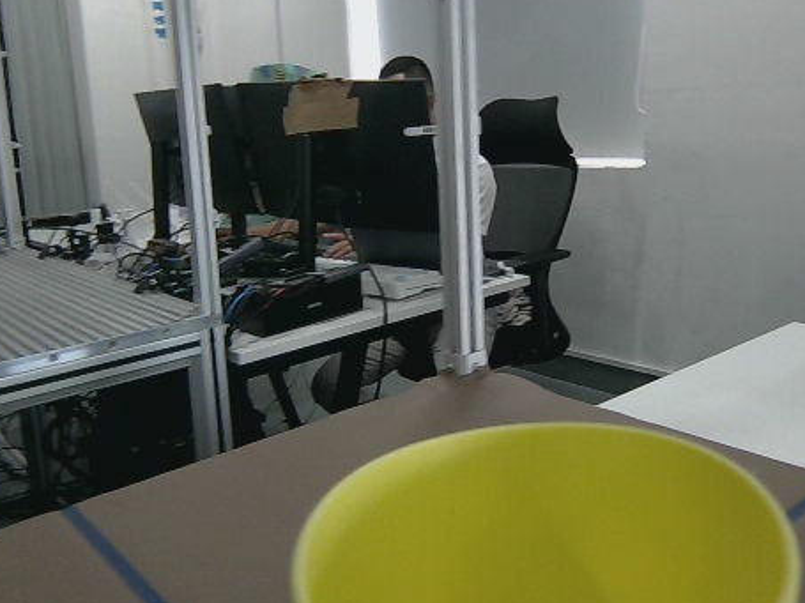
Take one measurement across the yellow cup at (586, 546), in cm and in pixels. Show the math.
Physical span ≈ 7.6 cm
Opposite edges: (296, 546), (797, 546)
Span in pixels = 797 - 296 = 501 px
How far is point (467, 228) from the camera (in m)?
0.879
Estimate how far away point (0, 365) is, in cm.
106.1
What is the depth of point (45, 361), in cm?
107.8
